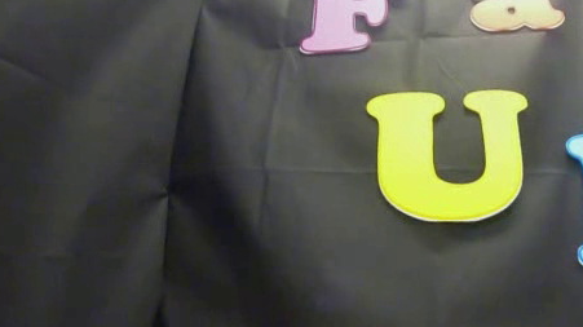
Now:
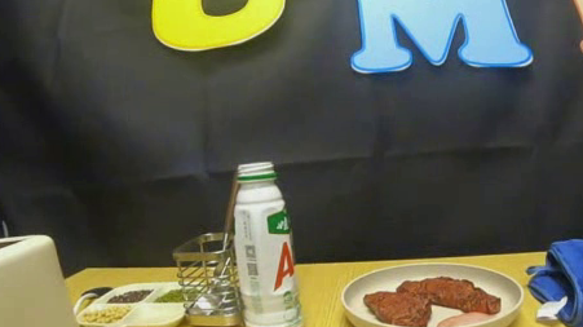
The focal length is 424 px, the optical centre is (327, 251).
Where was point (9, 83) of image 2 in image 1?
[197, 202]
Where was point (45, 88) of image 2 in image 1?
[245, 222]
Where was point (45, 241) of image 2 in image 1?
out of view
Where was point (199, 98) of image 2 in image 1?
[431, 273]
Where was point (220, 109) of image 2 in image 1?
[452, 288]
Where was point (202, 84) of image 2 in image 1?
[429, 258]
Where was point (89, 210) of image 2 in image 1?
out of view
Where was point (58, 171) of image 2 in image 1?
[252, 317]
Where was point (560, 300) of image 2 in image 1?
out of view
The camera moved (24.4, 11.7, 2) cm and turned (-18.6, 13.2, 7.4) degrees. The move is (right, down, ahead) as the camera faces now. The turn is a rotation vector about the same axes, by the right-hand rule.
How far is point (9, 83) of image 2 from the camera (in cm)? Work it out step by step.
In image 1: (197, 202)
Lens distortion: too large to triangulate
Depth by eye ≈ 71.4 cm
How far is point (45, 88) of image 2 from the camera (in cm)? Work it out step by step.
In image 1: (245, 222)
Lens distortion: too large to triangulate
Depth by eye ≈ 71.9 cm
